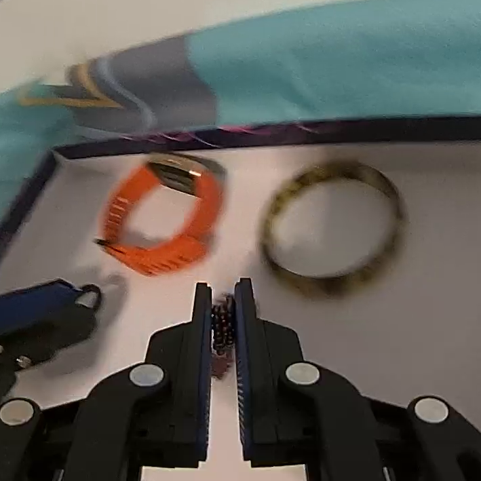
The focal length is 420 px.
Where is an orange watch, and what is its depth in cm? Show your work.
Location: (184, 174)
Endpoints: (143, 273), (179, 156)
Size in the image = √((179 - 143)² + (273 - 156)²) = 122 px
Actual size ≈ 6.0 cm
Depth = focal length × actual size / size in the image = 420 × 6.0 / 122 = 20.7 cm
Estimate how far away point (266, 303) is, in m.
0.160
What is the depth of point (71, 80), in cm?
33.8
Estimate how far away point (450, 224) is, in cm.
14.2
